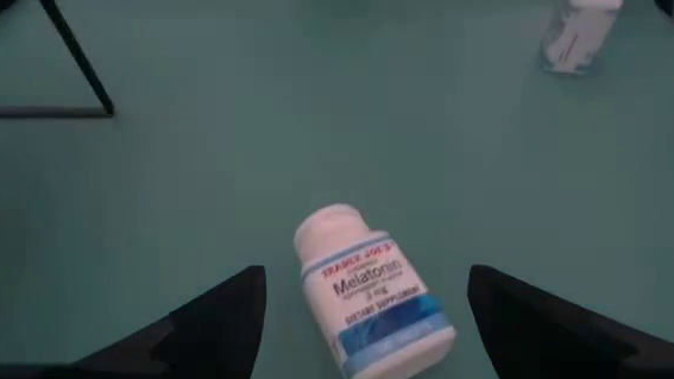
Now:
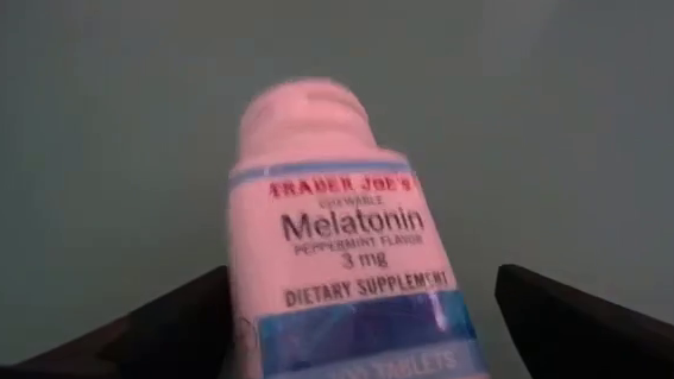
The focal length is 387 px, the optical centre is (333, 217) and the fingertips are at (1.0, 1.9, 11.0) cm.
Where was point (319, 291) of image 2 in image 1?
[360, 313]
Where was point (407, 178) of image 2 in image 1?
[387, 244]
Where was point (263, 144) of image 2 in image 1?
[312, 251]
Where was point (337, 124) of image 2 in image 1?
[345, 227]
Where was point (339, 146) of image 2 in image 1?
[349, 239]
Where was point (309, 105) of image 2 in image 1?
[328, 221]
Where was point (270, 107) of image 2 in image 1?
[308, 229]
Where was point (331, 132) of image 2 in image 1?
[343, 232]
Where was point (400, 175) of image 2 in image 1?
[383, 243]
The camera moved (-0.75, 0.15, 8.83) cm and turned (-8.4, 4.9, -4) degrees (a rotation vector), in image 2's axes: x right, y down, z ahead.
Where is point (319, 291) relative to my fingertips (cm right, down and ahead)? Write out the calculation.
In image 1: (360, 313)
Lens distortion: small
Corrected for the turn = (360, 313) rotated by (8.4, -4.9, 4) degrees = (322, 255)
Disparity in y = 255 − 291 = -36 px
Pixels from centre = 255 − 217 = 38 px
Depth = (focal length × move down − pixels from centre × move ahead) ÷ disparity = (387 × 0.15 − 38 × 8.83) ÷ (-36) = (58.05 − 335.54) ÷ (-36) = -277.49 ÷ (-36) = 7.7 cm
Right of the camera = (x − centre x) × depth ÷ focal length = (319 − 333) × 7.7 ÷ 387 = -0.3 cm
Down from the camera = (y − centre y) × depth ÷ focal length = (291 − 217) × 7.7 ÷ 387 = 1.5 cm
Offset = (right, down, depth) − fingertips = (-0.3, 1.5, 7.7) − (1.0, 1.9, 11.0) = (-1.3, -0.4, -3.3) cm
Would the fingertips close on that exact spot? maybe
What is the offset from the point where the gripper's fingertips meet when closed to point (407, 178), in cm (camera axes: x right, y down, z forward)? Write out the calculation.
In image 1: (387, 244)
Lens distortion: small
Corrected for the turn = (387, 244) rotated by (8.4, -4.9, 4) degrees = (354, 190)
Disparity in x = 354 − 407 = -53 px
Pixels from centre = 354 − 333 = 21 px
Depth = (focal length × move right − pixels from centre × move ahead) ÷ disparity = (387 × (-0.75) − 21 × 8.83) ÷ (-53) = (-290.25 − 185.43) ÷ (-53) = -475.68 ÷ (-53) = 9.0 cm
Right of the camera = (x − centre x) × depth ÷ focal length = (407 − 333) × 9.0 ÷ 387 = 1.7 cm
Down from the camera = (y − centre y) × depth ÷ focal length = (178 − 217) × 9.0 ÷ 387 = -0.9 cm
Offset = (right, down, depth) − fingertips = (1.7, -0.9, 9.0) − (1.0, 1.9, 11.0) = (0.7, -2.8, -2.0) cm
Would the fingertips close on that exact spot? no
